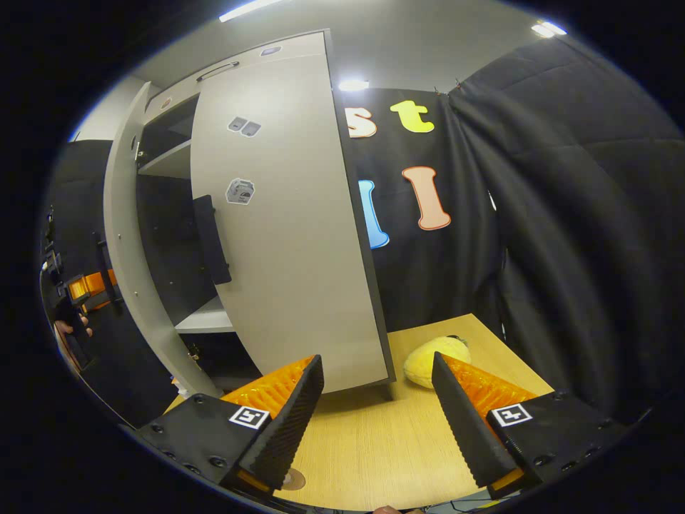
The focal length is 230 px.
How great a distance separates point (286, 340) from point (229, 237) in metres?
0.206

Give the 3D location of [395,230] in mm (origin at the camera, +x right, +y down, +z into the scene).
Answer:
(201, -114, 844)

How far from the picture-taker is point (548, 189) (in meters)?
0.507

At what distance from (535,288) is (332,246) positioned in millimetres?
856

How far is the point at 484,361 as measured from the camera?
0.544 metres

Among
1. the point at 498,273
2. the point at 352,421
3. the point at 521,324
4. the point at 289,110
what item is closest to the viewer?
the point at 289,110

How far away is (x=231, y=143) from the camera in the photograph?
0.274 metres

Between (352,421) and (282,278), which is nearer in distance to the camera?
(282,278)

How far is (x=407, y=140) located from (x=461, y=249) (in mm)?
608

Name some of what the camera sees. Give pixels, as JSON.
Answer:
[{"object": "cabinet", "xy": [168, 153]}]

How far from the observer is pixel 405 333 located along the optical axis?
0.894 metres

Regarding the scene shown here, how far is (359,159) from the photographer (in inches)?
32.24

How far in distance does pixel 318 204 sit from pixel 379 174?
0.603 meters

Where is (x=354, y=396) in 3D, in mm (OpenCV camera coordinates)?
(18, 446, 531)

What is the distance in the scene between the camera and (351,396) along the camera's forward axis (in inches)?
21.00

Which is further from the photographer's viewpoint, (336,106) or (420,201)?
(420,201)

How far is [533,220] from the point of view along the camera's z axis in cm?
61.0

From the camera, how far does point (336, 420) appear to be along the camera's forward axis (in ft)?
1.458
